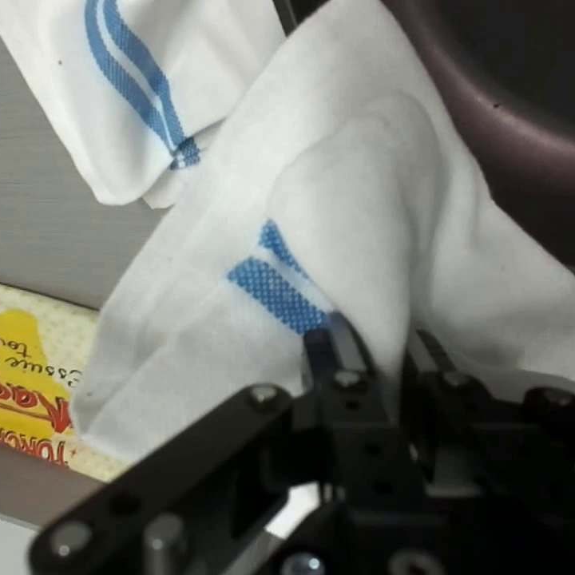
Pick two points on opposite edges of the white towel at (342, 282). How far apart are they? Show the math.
Physical size ~ 13.6 cm
Endpoints: (114, 456), (482, 177)
Size in pixels = sqrt((482 - 114)**2 + (456 - 177)**2) = 462 px
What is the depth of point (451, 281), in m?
0.173
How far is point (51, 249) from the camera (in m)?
0.487
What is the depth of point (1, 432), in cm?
73.4
